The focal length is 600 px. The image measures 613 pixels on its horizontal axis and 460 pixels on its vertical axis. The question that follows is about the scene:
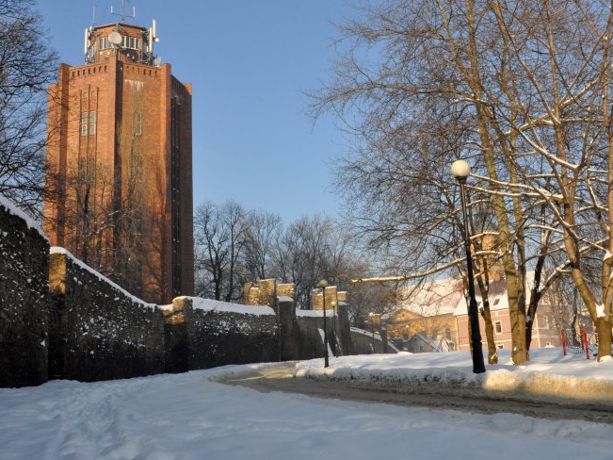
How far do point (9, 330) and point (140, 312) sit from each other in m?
12.0

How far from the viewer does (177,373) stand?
25674 mm

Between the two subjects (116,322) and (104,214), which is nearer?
(116,322)

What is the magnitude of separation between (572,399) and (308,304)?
5177cm

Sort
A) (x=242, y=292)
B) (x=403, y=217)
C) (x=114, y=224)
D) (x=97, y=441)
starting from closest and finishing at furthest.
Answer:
1. (x=97, y=441)
2. (x=403, y=217)
3. (x=114, y=224)
4. (x=242, y=292)

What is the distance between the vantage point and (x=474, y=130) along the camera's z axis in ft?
41.1

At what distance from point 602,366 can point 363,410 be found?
5941mm

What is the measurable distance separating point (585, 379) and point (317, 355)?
35.8 m

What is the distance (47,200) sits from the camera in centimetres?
1982

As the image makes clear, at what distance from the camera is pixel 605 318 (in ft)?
38.3

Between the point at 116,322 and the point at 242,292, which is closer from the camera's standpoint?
the point at 116,322

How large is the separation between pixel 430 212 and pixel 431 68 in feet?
12.8

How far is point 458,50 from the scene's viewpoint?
12.3m

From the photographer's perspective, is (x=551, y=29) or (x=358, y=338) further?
(x=358, y=338)

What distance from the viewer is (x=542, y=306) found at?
7062 centimetres

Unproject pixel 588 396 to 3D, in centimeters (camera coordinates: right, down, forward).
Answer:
(441, 259, 926)

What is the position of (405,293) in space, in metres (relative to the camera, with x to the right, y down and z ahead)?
(2.74, 1.76, 16.57)

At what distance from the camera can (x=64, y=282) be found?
611 inches

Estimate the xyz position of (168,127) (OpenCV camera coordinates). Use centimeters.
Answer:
(-1206, -891, 5279)

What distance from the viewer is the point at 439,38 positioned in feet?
40.2

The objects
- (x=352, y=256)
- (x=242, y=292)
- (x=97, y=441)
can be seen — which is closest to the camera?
(x=97, y=441)

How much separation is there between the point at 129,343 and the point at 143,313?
2.57m

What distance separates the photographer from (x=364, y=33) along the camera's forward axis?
1303 cm
